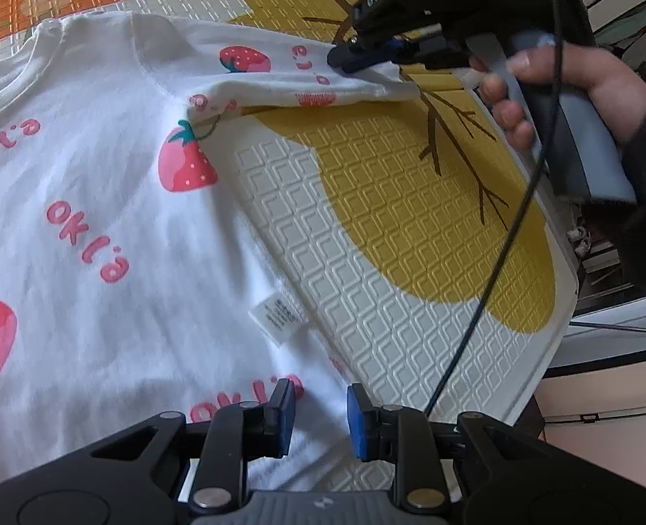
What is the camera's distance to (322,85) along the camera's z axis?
0.216 metres

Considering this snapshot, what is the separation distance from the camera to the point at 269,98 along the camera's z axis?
19.4cm

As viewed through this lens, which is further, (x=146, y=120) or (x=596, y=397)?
(x=596, y=397)

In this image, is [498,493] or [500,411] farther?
[500,411]

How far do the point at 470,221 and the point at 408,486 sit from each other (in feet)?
0.748

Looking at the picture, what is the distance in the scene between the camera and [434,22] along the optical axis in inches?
6.89

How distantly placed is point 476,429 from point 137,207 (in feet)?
0.490

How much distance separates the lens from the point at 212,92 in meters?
0.173

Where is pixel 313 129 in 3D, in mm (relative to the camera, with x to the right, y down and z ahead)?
(-6, -81, 211)

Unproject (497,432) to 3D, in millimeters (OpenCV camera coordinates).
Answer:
(46, 43, 79)

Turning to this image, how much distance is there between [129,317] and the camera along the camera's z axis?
0.126 metres

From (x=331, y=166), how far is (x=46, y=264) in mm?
156

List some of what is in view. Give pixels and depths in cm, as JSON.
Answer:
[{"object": "small white care label", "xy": [279, 318], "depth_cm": 15.2}, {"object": "foam play mat", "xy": [369, 249], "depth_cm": 19.7}, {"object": "white T-shirt", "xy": [75, 229], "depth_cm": 12.6}]

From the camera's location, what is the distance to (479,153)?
0.299 meters

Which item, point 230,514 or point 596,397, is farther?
point 596,397

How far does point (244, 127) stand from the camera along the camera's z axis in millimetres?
189

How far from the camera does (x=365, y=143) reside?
0.227 meters

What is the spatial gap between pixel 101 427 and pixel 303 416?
8.2 cm
